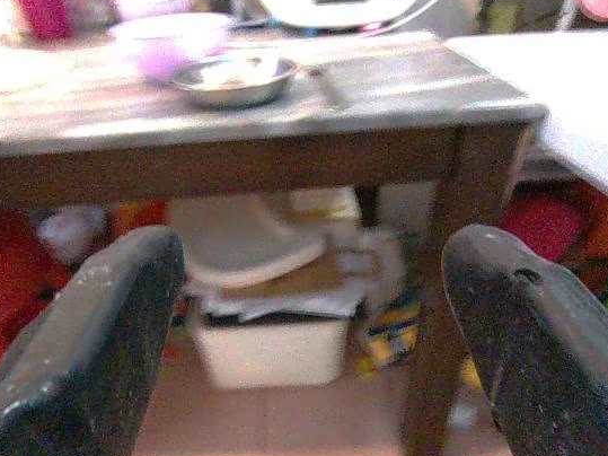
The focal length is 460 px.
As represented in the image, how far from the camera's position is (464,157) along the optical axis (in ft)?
1.548

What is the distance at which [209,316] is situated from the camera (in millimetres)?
877

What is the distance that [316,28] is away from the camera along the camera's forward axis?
75.8cm

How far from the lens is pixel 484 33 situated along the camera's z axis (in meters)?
0.957

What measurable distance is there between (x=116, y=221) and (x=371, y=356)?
641 mm

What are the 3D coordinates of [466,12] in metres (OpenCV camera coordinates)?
(0.363, -0.482, 1.031)

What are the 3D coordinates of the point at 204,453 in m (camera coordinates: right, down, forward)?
(-0.192, 0.434, 0.875)

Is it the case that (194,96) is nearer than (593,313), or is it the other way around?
(593,313)

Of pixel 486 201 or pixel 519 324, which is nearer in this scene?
pixel 519 324

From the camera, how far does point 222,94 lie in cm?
43.1

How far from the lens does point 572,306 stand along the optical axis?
0.068m

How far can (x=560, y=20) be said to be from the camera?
0.733 meters

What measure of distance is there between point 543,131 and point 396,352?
1.978ft

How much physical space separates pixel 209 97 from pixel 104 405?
0.408 meters

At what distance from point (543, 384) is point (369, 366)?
99.9 centimetres

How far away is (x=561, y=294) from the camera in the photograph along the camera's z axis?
0.230ft

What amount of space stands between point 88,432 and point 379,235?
91.8cm

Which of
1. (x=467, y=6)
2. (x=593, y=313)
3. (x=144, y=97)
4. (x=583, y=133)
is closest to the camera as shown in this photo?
(x=593, y=313)

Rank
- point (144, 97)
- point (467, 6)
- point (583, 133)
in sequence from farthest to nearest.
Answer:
point (467, 6)
point (144, 97)
point (583, 133)

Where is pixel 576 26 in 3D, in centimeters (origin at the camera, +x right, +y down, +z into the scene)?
(42.8, -31.7, 73.1)

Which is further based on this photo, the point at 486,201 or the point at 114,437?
the point at 486,201

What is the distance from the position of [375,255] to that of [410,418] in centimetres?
31.2

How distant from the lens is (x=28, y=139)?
1.372 ft
